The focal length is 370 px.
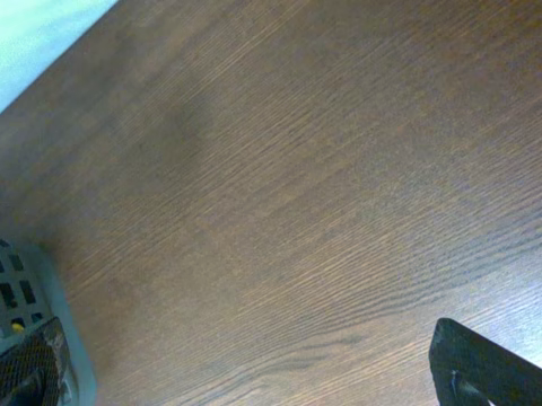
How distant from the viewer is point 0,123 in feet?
1.397

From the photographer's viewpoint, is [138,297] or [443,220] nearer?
[443,220]

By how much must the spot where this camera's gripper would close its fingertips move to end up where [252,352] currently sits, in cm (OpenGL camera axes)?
(-1.2, -10.4, -24.3)

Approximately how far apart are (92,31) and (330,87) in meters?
0.277

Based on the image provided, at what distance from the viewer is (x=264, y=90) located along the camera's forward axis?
343 millimetres

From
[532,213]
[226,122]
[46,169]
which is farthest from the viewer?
[46,169]

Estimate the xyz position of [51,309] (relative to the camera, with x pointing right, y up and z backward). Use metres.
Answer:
(-0.230, -0.112, -0.368)

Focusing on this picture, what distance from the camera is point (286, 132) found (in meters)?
0.337

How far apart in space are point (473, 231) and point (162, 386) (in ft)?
1.049

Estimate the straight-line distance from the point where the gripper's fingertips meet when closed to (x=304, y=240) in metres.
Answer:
0.237

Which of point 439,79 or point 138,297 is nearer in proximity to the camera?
point 439,79

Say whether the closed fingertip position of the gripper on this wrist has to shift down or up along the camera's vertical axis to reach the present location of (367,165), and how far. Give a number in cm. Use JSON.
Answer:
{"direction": "up", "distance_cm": 6.7}

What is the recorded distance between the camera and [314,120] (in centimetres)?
33.0

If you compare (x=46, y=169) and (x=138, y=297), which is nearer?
(x=138, y=297)

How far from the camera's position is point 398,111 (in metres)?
0.313

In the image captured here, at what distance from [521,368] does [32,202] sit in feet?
1.546

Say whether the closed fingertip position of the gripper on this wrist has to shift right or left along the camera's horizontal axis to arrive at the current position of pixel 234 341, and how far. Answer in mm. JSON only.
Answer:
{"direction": "left", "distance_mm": 29}

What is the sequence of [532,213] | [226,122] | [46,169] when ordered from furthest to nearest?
[46,169] > [226,122] > [532,213]

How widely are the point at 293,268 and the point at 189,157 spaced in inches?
5.84

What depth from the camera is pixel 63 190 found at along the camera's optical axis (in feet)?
1.308

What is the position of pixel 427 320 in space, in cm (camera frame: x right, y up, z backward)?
(12.6, -9.5, -30.2)

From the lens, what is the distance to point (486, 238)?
0.294m

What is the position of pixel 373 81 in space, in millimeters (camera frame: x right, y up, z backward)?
(87, 104, -319)

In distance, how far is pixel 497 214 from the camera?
0.292m

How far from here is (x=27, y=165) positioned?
41.3 centimetres

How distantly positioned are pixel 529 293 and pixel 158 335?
0.324 m

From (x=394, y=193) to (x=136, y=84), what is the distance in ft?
0.920
